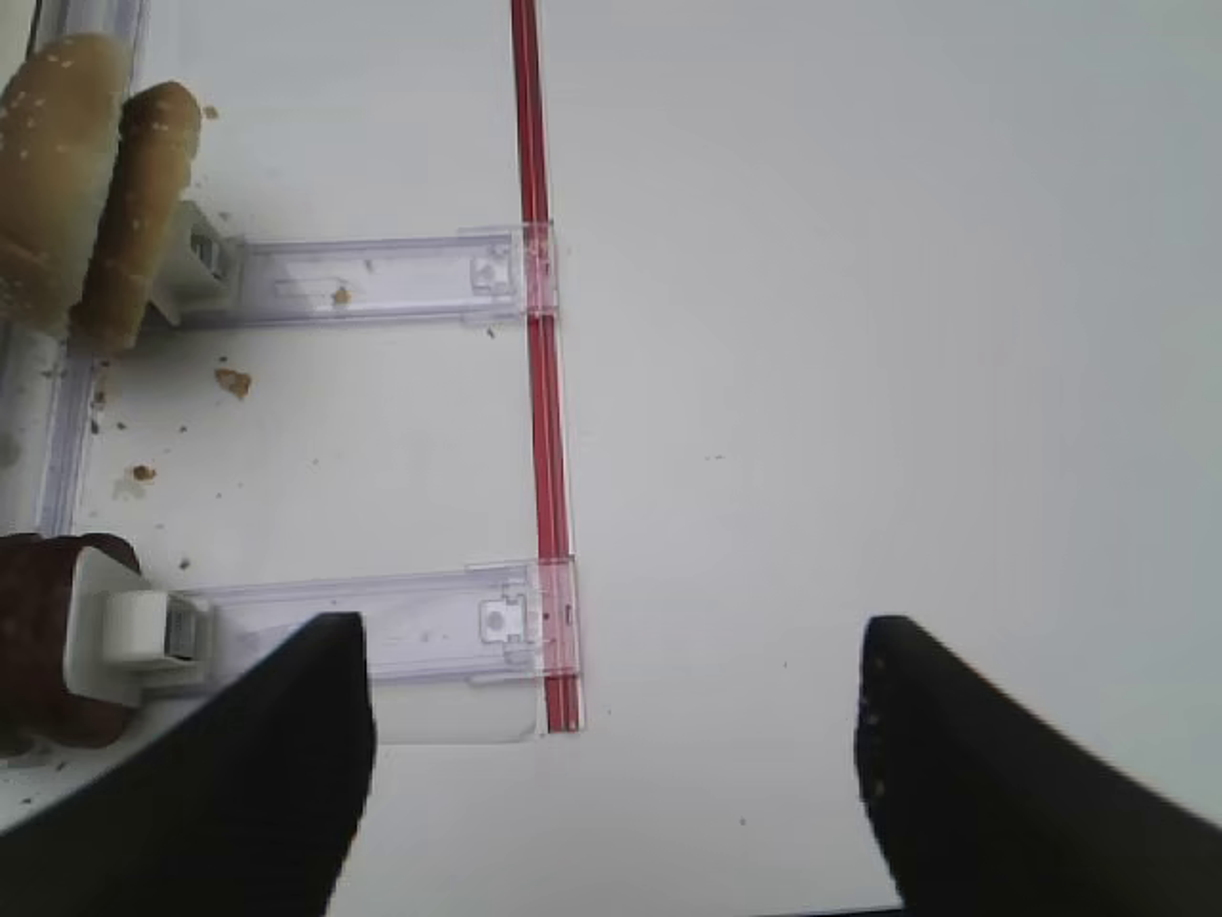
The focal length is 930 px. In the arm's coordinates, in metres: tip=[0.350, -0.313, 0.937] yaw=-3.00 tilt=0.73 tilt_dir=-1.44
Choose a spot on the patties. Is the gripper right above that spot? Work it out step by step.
Patties: pixel (39, 640)
Going straight down, the gripper lands at: (602, 738)
Error right in the image ≈ -0.148 m
Error up in the image ≈ 0.022 m
Image right, in the arm's axes = (cos(yaw), sin(yaw)) = (cos(-3.00), sin(-3.00)) = (-0.990, -0.141)
Image up, in the arm's axes = (-sin(yaw), cos(yaw)) = (0.141, -0.990)
Move = error right × image right + error up × image up = -0.148 × (-0.990, -0.141) + 0.022 × (0.141, -0.990) = (0.150, -0.001) m
New position = tip + move = (0.350, -0.313) + (0.150, -0.001) = (0.500, -0.314) m
Length of the move = √(0.150² + (-0.001)²) = 0.150 m
Lined up (within 0.02 m)? 0.150 ≥ 0.02, so no
